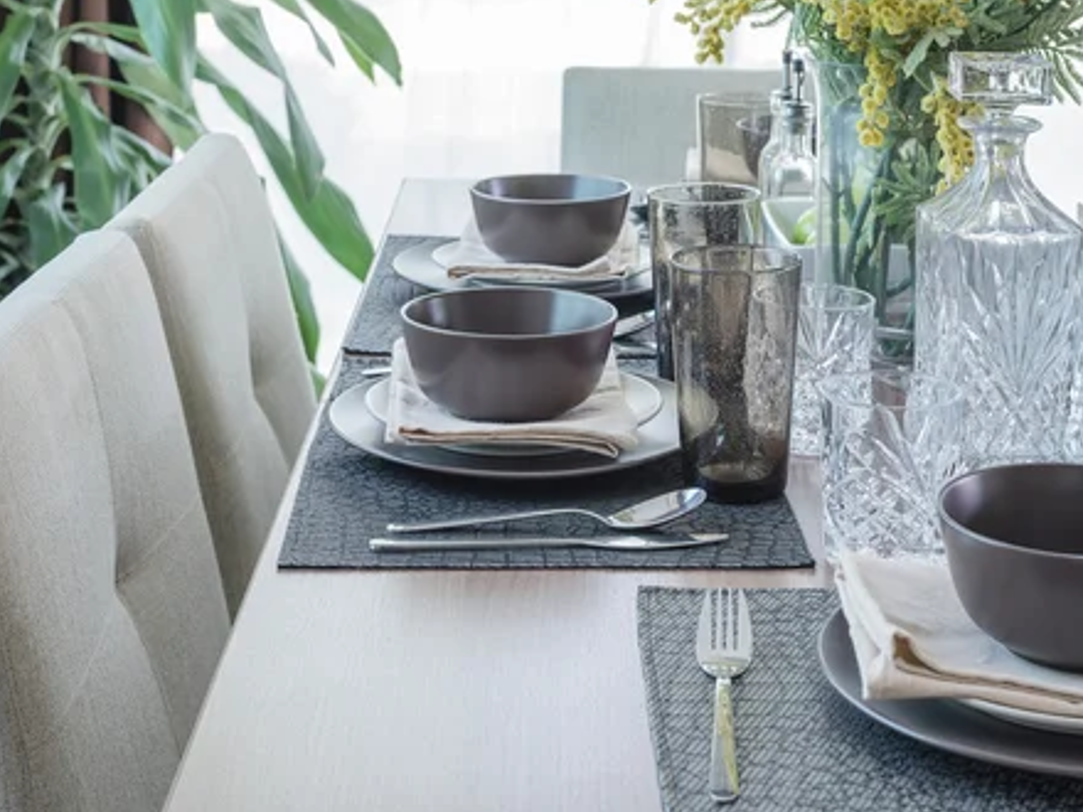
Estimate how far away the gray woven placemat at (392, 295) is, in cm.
182.0
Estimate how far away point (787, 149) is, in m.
1.863
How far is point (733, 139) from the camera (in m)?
1.991
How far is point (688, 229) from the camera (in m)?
1.576
